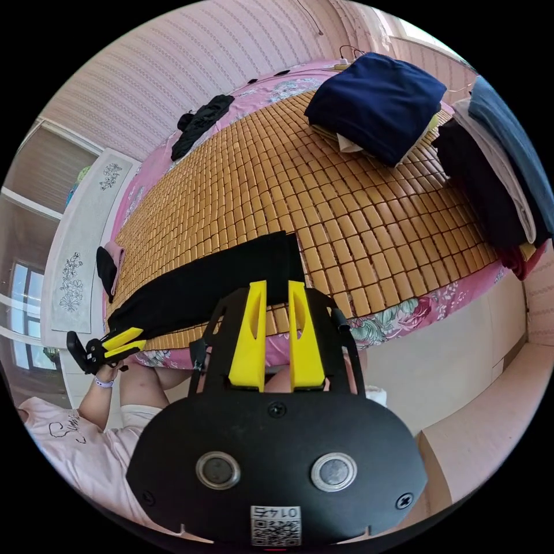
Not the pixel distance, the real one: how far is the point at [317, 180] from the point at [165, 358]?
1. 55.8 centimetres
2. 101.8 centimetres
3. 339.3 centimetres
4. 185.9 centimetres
1. 55.8 centimetres
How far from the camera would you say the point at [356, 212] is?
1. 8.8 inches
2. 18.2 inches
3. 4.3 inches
1. 8.8 inches
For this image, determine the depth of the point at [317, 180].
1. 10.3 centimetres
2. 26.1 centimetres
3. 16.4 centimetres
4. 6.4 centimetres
2. 26.1 centimetres
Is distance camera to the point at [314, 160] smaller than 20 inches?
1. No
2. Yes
2. Yes
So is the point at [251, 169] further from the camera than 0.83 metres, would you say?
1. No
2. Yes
1. No
